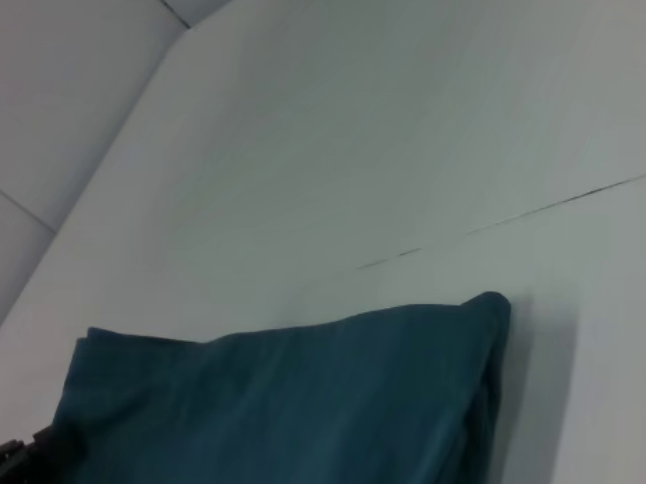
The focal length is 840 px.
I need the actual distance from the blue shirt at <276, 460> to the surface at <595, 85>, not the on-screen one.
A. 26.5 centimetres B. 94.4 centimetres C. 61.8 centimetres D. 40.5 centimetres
A
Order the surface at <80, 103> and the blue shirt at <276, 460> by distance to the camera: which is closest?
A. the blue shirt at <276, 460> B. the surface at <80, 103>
A
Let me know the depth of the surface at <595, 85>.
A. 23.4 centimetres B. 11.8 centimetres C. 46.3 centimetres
C
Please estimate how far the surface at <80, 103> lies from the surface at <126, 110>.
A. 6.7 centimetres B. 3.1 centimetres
A
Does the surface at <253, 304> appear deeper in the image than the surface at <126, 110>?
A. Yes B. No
B
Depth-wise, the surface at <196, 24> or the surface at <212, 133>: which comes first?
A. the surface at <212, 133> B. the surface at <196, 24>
A
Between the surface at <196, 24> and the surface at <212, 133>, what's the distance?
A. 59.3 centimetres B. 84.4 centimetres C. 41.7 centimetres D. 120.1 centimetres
C
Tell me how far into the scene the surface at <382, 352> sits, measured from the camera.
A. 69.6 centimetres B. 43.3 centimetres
B
